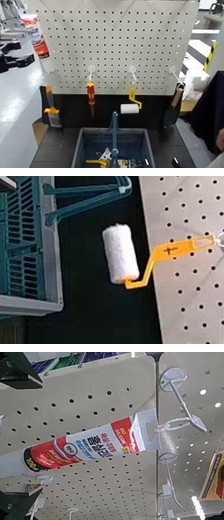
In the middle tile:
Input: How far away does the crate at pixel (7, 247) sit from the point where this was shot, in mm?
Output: 369 mm.
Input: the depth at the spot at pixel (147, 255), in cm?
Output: 43.9 cm.
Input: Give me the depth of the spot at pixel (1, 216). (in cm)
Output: 38.8 cm.
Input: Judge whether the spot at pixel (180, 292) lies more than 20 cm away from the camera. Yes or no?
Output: Yes.
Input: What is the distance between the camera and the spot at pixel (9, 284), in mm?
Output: 357 mm.
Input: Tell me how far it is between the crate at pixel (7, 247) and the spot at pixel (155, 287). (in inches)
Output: 9.1 in.
